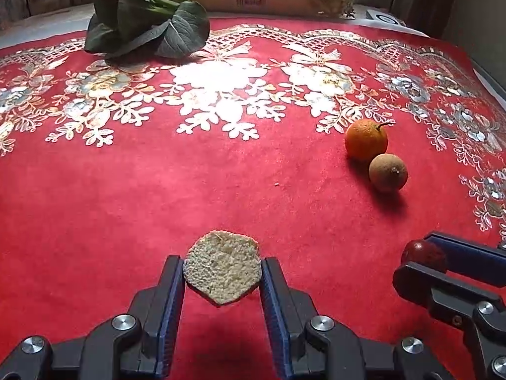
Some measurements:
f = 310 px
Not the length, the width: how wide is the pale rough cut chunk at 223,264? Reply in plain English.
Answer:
A grasp on the pale rough cut chunk at 223,264 requires a jaw opening of about 2.9 cm.
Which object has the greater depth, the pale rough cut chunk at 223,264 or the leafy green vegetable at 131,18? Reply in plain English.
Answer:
Measured from the camera, the farther of the pale rough cut chunk at 223,264 and the leafy green vegetable at 131,18 is the leafy green vegetable.
